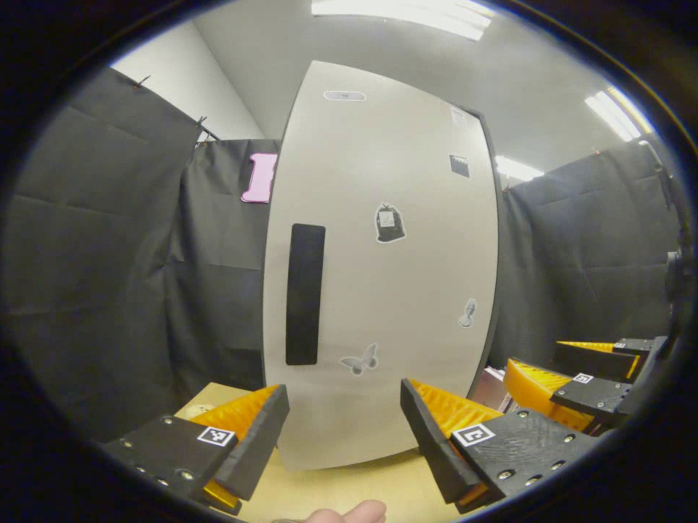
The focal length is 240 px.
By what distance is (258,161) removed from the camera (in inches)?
45.33

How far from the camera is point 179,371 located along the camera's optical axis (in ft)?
2.209

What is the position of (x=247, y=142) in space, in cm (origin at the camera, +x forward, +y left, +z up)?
(114.8, 61.4, 83.3)

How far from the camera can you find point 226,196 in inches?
40.69

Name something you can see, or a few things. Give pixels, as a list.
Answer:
- light wooden table [361,489]
- long dark handle [305,294]
- cabinet door [382,269]
- dark bag-shaped sticker [390,223]
- butterfly sticker [358,363]

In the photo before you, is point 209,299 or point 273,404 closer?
point 273,404

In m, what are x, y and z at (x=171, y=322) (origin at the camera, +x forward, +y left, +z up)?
(0.717, 0.726, -0.279)

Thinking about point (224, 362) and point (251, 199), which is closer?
point (224, 362)

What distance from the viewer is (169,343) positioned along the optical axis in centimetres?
69.3

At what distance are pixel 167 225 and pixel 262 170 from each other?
0.624m

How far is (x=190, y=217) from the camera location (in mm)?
902

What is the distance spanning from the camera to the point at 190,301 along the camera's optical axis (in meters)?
0.771

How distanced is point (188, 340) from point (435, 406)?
3.186ft

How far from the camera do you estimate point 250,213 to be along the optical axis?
3.584 ft

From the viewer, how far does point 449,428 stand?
0.236 ft

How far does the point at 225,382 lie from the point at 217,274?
1.672 feet

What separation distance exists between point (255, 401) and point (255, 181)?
127.6 centimetres
